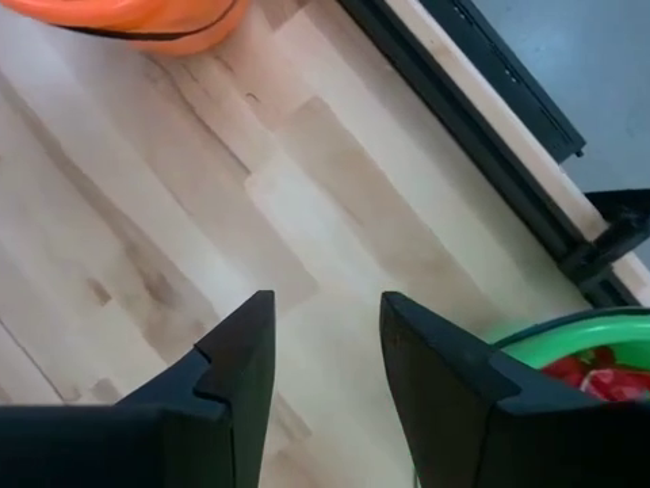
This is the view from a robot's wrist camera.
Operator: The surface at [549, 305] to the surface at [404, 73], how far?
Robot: 19.3 cm.
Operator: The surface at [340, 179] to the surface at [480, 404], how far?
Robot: 26.8 cm.
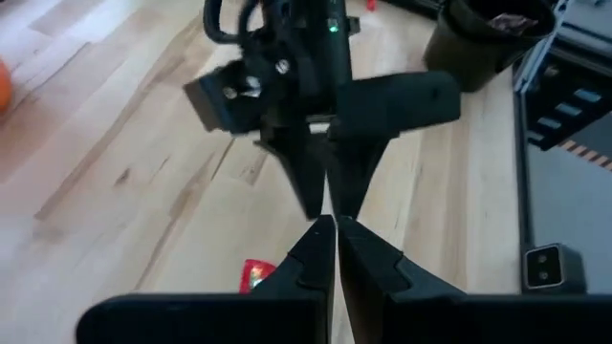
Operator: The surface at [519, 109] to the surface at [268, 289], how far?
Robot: 59.5 cm.
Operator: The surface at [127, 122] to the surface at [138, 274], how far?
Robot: 17.5 cm.
